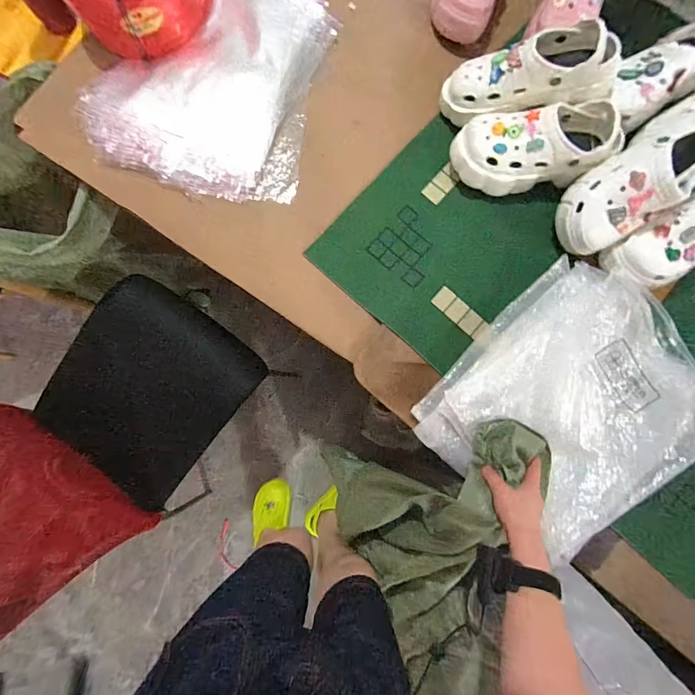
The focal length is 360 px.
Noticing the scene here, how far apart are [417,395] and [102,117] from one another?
29.13 inches

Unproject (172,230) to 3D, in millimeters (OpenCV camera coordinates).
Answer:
(-325, -218, 680)

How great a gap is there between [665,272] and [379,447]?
2.962 feet

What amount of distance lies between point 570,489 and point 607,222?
43.5 centimetres

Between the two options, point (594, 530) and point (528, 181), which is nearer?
point (594, 530)

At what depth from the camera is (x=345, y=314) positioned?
0.664 m

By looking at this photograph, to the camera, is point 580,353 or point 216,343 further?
point 216,343

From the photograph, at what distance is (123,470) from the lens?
916mm

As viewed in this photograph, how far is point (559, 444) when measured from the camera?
1.972ft

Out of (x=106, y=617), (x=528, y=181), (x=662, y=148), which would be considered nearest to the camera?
(x=662, y=148)

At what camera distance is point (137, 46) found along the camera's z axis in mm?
680

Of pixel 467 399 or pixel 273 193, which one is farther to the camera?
pixel 273 193

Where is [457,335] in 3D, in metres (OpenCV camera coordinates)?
(0.193, -0.021, 0.640)

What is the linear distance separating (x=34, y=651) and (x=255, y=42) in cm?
187.2

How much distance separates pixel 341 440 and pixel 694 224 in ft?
3.452

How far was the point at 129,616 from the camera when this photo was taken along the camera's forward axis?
1.266 m

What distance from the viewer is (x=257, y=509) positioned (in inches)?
48.29

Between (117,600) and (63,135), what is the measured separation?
1413 mm

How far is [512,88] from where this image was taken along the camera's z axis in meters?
0.615

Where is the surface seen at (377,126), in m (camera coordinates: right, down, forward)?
(0.059, -0.432, 0.712)

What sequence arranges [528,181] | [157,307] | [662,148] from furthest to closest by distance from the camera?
[157,307] > [528,181] > [662,148]

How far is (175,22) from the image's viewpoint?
708mm

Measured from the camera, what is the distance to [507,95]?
24.49 inches
